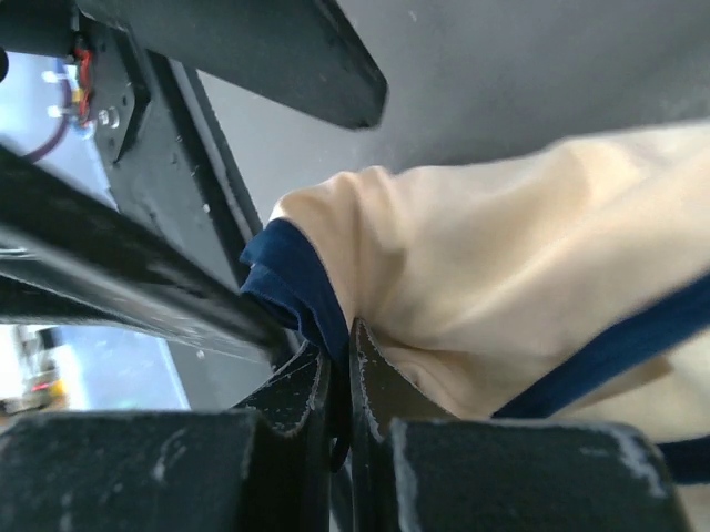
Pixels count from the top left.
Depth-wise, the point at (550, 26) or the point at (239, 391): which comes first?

That would be the point at (550, 26).

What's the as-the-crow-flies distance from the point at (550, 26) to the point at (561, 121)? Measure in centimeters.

Roughly 2.2 centimetres in a straight line.

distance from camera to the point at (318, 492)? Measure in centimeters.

Roughly 5.8 centimetres.

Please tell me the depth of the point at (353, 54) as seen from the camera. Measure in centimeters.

8.3 centimetres from the camera.

